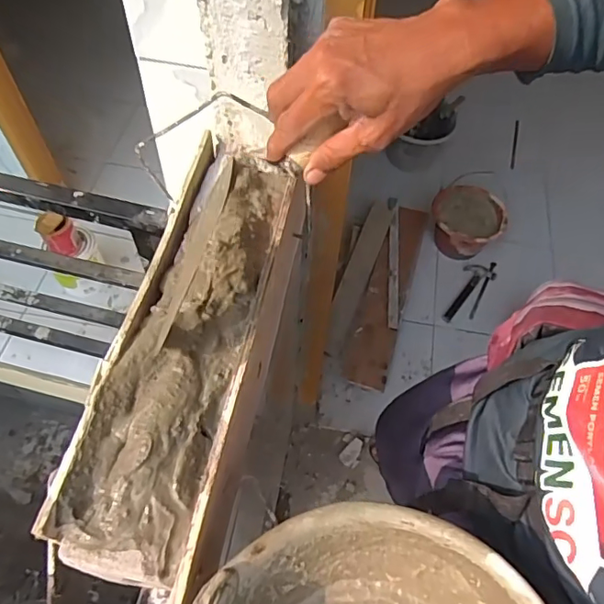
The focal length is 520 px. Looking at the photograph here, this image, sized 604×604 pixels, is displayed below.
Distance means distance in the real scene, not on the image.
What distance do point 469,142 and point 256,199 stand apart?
4.599 feet

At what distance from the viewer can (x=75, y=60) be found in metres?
2.104

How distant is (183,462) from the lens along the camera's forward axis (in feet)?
1.333

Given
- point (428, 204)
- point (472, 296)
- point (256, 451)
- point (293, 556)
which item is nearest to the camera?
point (293, 556)

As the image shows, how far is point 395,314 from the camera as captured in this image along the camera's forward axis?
5.405 ft

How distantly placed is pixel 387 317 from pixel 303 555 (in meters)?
1.270

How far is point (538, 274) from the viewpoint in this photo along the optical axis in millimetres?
1929

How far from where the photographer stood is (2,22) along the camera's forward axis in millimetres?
1912

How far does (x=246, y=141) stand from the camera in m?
0.603

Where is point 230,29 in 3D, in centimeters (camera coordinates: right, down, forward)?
(-6.7, -25.8, 49.6)

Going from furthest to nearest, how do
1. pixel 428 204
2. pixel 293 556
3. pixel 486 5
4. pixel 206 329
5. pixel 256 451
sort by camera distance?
pixel 428 204, pixel 256 451, pixel 206 329, pixel 293 556, pixel 486 5

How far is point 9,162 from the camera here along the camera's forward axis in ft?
5.745

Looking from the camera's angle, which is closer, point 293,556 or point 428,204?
point 293,556

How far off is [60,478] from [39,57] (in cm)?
213.8

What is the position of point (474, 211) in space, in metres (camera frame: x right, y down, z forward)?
(0.584, -0.307, 1.774)

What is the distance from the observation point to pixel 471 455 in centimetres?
50.5

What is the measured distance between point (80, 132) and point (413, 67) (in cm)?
232.8

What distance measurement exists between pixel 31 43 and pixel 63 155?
1.598ft

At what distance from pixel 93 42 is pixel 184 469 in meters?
2.160

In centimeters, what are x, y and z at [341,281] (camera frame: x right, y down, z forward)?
(13.1, -6.8, 172.1)

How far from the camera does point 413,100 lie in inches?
13.96

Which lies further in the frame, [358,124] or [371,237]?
[371,237]
